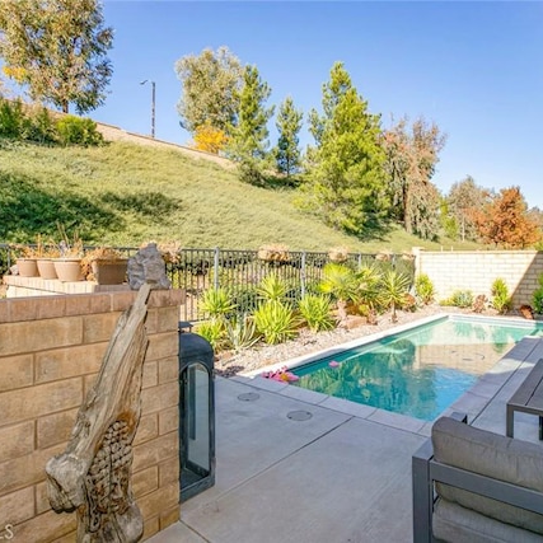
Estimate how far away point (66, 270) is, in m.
3.615
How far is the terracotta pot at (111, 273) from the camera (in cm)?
327.5
